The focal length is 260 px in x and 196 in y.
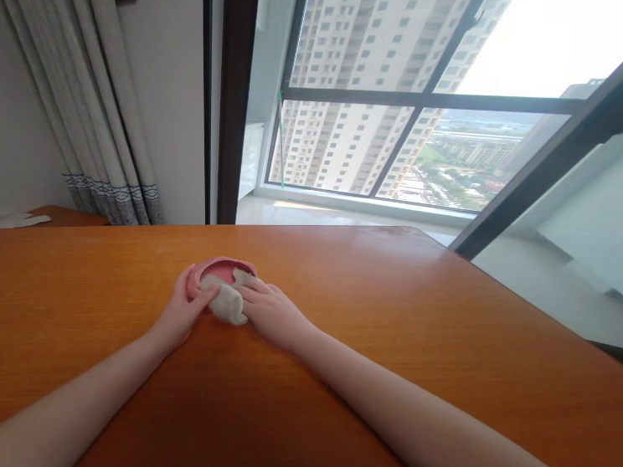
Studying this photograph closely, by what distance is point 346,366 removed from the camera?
293mm

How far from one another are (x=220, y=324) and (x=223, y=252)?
0.791 ft

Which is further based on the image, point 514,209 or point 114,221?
point 514,209

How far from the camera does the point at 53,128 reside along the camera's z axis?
2.301ft

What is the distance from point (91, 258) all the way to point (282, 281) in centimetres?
41.8

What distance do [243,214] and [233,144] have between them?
6.507 ft

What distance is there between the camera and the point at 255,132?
221.8cm

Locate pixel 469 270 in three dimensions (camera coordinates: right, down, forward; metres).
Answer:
(0.315, 0.106, 0.672)

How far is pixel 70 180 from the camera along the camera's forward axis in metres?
0.861

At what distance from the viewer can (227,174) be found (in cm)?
103.8

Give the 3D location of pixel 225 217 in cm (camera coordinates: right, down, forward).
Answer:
(-39.4, -10.0, 115.2)

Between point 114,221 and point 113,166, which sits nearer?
point 113,166

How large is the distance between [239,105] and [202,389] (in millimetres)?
1008

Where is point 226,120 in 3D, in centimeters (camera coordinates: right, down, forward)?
(-30.2, -53.5, 89.5)

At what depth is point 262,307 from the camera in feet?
1.054

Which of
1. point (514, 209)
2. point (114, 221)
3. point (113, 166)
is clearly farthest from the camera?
point (514, 209)

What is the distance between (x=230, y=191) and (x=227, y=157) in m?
0.185

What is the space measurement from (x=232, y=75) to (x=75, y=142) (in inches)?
24.33

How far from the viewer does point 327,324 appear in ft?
1.435

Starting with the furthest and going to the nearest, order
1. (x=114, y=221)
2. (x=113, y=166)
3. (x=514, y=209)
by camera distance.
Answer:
(x=514, y=209) > (x=114, y=221) > (x=113, y=166)

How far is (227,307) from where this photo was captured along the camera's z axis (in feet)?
0.969

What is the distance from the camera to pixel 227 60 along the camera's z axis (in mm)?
776
